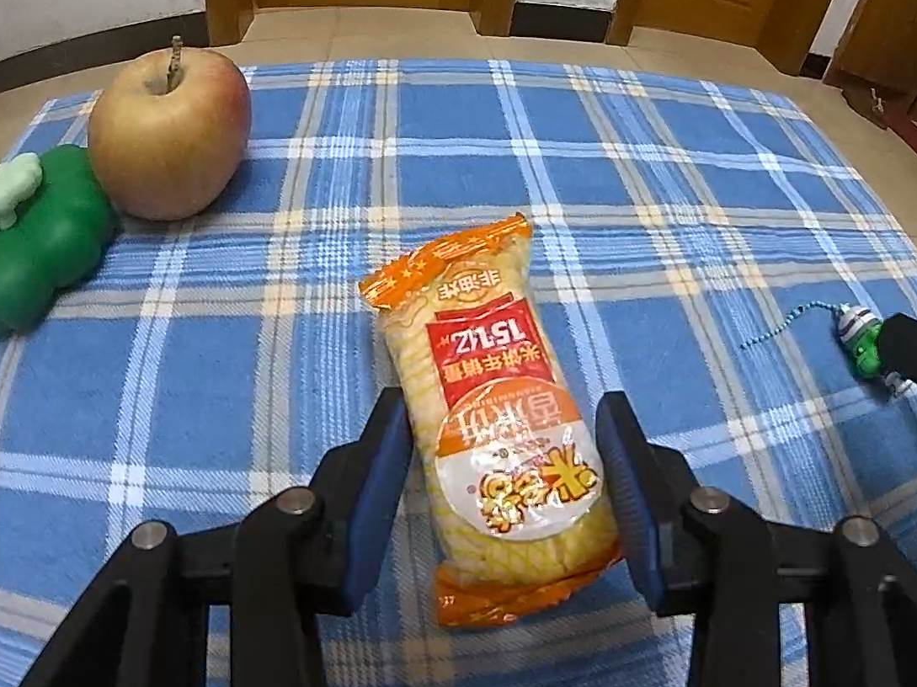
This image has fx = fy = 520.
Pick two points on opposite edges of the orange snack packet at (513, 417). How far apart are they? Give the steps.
True size: about 3.6 cm
Edges: (415, 441), (575, 403)
Size in pixels = sqrt((575 - 415)^2 + (441 - 403)^2) = 164 px
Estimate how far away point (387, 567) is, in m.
0.12
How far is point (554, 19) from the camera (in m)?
1.59
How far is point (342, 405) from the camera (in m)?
0.14
